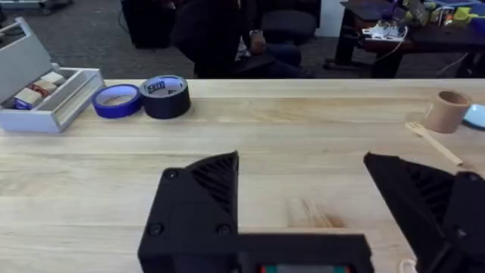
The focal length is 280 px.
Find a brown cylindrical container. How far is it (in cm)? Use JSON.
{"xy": [450, 105], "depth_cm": 46.5}
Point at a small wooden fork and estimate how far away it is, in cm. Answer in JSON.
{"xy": [417, 128], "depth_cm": 50.4}
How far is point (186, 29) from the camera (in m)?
1.129
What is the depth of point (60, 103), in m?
0.547
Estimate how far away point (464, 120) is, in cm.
51.3
